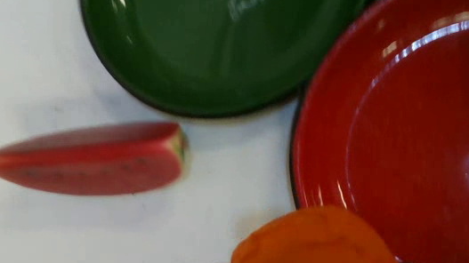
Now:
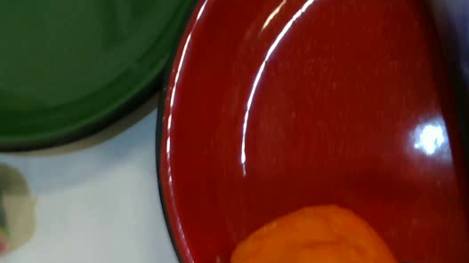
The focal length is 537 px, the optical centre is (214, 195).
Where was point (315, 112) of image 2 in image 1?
[402, 123]
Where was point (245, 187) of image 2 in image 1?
[347, 168]
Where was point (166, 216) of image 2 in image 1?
[290, 174]
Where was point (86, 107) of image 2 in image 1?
[245, 97]
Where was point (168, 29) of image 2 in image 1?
[311, 53]
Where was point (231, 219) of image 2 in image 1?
[331, 186]
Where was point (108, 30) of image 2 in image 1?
[267, 48]
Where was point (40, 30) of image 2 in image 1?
[220, 41]
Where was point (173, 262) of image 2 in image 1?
[282, 211]
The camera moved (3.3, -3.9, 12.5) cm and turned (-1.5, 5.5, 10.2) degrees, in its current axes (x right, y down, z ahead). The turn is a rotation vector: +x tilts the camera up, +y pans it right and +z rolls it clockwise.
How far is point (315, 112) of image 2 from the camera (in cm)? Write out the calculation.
Match in image 1: (402, 123)
Lens distortion: small
Without the rotation = (402, 123) rotated by (1.5, -5.5, -10.2) degrees = (330, 84)
Parallax in y = 84 - 112 = -28 px
Pixels from centre = 84 - 195 = -111 px
Depth = (focal length * move down - pixels from centre * move ahead) / parallax = (537 * (-3.9) - (-111) * 12.5) / (-28) = (-2094.3 - (-1387.5)) / (-28) = -706.8 / (-28) = 25.2 cm
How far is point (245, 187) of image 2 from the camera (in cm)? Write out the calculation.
Match in image 1: (347, 168)
Lens distortion: small
Without the rotation = (347, 168) rotated by (1.5, -5.5, -10.2) degrees = (286, 136)
Parallax in y = 136 - 187 = -51 px
Pixels from centre = 136 - 195 = -59 px
Depth = (focal length * move down - pixels from centre * move ahead) / parallax = (537 * (-3.9) - (-59) * 12.5) / (-51) = (-2094.3 - (-737.5)) / (-51) = -1356.8 / (-51) = 26.6 cm
